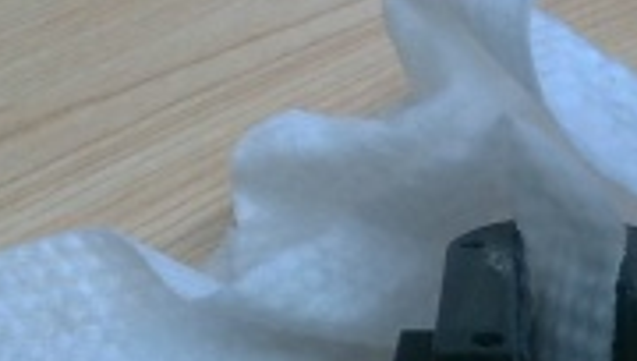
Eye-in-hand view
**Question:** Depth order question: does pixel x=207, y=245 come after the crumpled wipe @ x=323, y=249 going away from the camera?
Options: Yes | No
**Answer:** Yes

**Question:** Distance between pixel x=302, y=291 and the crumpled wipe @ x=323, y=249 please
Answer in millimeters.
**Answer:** 8 millimeters

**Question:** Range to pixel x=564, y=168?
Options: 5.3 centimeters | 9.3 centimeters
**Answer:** 9.3 centimeters

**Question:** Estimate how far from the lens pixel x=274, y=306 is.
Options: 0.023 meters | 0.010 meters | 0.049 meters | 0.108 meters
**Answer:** 0.108 meters

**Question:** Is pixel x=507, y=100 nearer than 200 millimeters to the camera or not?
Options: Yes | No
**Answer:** Yes

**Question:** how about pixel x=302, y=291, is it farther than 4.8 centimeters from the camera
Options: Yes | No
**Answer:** Yes

